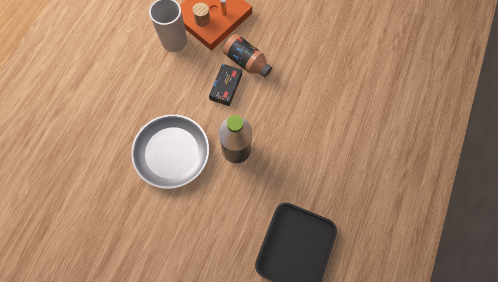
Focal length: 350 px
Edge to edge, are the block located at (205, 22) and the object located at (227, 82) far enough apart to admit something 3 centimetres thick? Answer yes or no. Yes
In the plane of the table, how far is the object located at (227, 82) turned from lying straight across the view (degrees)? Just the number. 71
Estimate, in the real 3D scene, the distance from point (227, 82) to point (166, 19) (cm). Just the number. 22
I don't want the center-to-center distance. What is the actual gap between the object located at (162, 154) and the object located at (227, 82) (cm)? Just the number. 7
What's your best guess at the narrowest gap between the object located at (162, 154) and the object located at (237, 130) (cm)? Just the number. 3
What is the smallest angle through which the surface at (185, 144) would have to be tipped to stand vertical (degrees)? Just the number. 90
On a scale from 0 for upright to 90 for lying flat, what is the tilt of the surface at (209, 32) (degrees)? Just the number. 90
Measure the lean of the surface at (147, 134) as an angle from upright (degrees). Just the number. 59
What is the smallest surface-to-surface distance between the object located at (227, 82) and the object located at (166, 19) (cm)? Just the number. 11
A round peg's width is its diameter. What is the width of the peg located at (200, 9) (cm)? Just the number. 4
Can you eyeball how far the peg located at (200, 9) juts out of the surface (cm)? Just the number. 4
